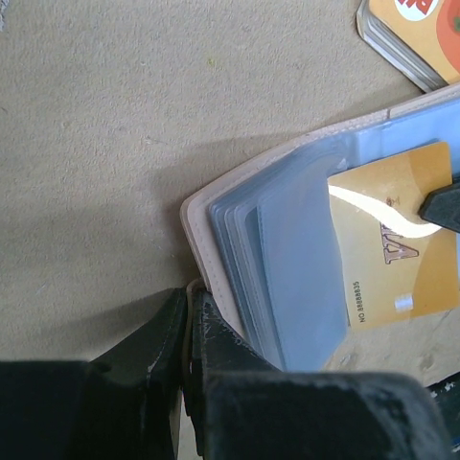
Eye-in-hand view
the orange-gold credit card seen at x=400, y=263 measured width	47 millimetres.
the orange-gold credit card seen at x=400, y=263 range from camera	171 millimetres.
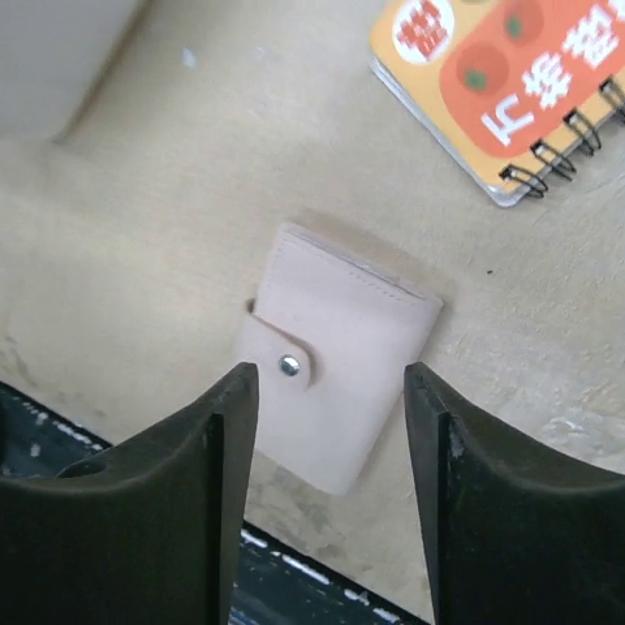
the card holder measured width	75 millimetres.
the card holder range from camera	210 millimetres.
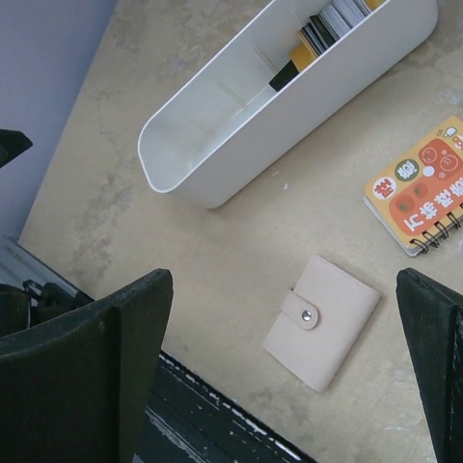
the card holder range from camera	344 millimetres.
